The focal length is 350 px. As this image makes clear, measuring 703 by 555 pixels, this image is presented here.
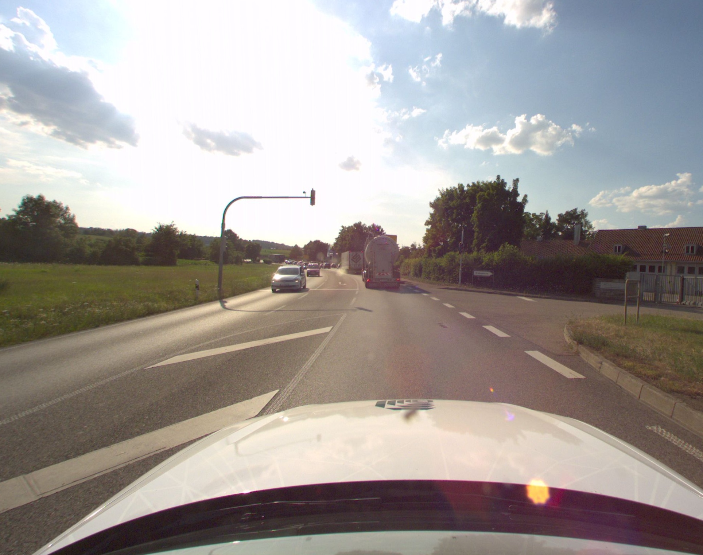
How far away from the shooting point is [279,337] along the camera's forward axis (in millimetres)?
8292

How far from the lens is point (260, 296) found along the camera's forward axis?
2046 centimetres

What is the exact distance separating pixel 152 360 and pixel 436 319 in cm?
693

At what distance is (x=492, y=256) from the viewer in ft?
85.5

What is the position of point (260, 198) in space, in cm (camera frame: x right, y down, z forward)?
(-496, -449, 2086)

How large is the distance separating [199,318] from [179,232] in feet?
264

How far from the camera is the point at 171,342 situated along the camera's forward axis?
817 centimetres

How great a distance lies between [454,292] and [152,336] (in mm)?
17373

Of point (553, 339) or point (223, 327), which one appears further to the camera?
point (223, 327)

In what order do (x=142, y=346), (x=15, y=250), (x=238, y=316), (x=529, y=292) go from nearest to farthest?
(x=142, y=346), (x=238, y=316), (x=529, y=292), (x=15, y=250)

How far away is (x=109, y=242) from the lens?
6613cm

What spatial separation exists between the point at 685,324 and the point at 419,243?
134 ft

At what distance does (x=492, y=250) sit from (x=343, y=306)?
70.6 ft

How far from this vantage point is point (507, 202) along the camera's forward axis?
30.2 m

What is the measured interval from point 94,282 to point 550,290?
2662cm

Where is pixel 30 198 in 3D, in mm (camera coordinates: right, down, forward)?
(-43108, -10858, 54790)

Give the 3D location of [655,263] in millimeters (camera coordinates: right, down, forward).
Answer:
(39485, -1700, 40667)

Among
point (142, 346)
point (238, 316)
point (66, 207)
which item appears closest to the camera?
point (142, 346)

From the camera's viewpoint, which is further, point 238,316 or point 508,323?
point 238,316

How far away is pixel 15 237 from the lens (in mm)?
50839

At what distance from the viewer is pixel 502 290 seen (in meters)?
23.5

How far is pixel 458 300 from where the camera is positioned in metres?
16.3

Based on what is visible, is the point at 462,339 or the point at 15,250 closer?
the point at 462,339
